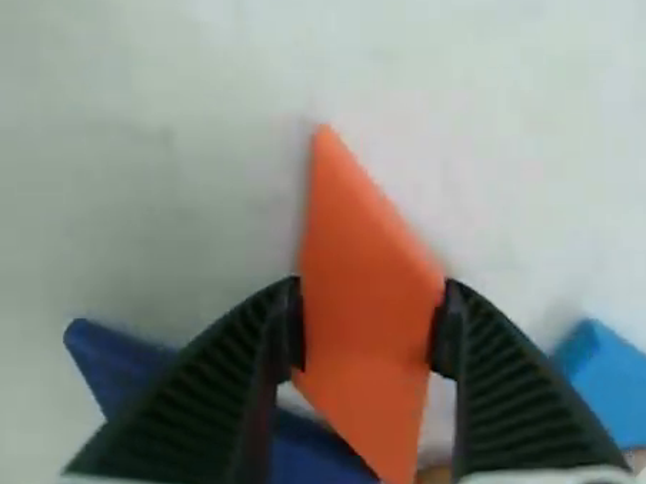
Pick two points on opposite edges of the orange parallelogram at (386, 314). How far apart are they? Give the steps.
Real size ≈ 2.4 cm
Edges: (301, 303), (432, 320)
Apparent size = √((432 - 301)² + (320 - 303)²) = 132 px
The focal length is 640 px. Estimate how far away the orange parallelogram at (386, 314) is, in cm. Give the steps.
Depth = focal length × real size / apparent size = 640 × 2.4 / 132 = 11.6 cm
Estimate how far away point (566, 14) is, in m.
0.102
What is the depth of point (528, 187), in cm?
11.3
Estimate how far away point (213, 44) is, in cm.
10.5
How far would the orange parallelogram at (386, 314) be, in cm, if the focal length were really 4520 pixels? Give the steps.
Depth = focal length × real size / apparent size = 4520 × 2.4 / 132 = 82.2 cm
